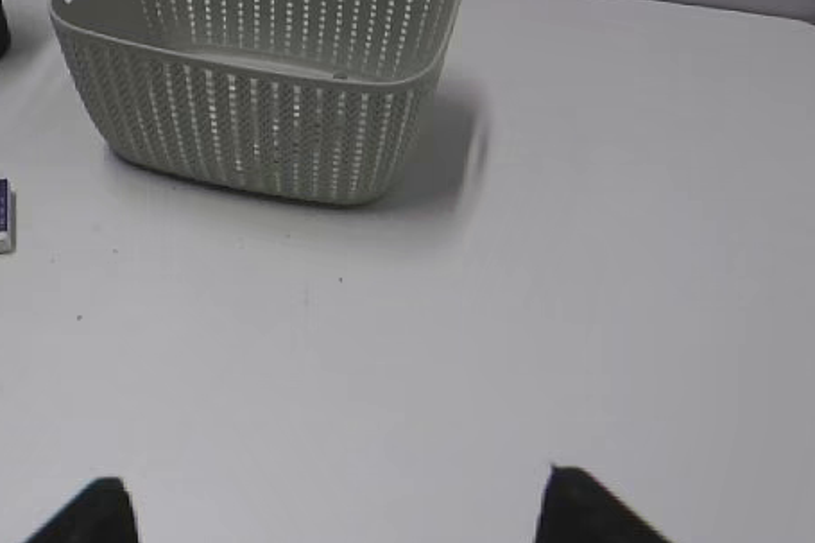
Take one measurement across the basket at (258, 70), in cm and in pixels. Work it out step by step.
Physical size ≈ 18.7 cm
Edge pixels: (76, 84), (436, 84)
Apparent size = 436 − 76 = 360 px
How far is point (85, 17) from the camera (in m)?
0.479
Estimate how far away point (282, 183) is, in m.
0.478
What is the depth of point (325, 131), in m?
0.441
